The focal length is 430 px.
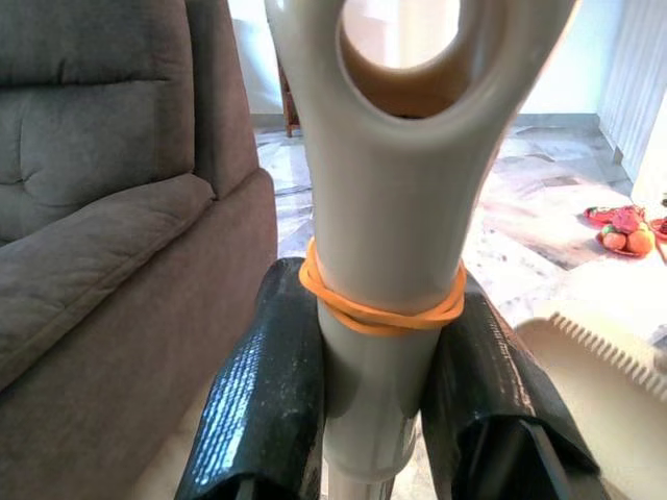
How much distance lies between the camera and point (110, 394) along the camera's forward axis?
24.89 inches

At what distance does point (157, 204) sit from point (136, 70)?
248mm

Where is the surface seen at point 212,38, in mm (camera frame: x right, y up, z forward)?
(-250, 424, 843)

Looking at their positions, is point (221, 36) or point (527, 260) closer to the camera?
point (221, 36)

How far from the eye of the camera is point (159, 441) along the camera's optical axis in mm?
789

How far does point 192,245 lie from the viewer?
80.6 cm

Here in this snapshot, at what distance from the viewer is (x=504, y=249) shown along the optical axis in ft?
4.730

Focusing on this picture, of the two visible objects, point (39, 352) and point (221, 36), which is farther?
point (221, 36)

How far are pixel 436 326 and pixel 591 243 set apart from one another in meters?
1.587

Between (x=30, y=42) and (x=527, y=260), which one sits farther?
(x=527, y=260)

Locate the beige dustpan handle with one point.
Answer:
(391, 208)

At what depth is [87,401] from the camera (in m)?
0.591

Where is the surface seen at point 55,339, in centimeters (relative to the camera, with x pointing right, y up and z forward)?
(-35.5, -11.1, 53.5)

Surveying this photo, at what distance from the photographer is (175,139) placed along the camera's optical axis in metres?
0.814

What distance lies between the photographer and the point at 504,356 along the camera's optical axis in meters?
0.061

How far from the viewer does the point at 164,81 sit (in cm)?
78.3

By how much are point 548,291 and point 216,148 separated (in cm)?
99.6

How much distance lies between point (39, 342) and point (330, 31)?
603 millimetres
